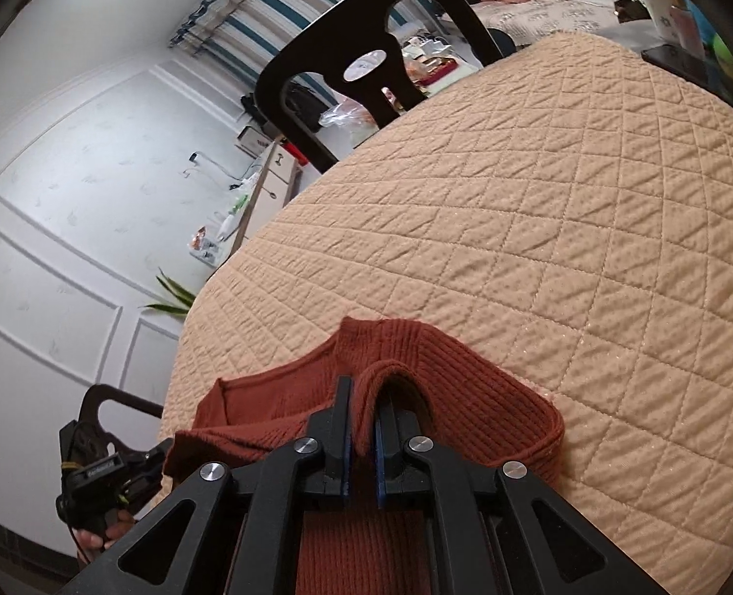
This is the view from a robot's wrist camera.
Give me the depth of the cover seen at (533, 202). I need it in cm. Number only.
15.4
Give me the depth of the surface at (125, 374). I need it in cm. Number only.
109.2
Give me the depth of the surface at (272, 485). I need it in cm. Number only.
6.2
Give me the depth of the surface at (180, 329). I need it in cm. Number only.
145.9
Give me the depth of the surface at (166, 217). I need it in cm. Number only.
163.9
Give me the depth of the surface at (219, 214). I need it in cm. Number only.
203.5
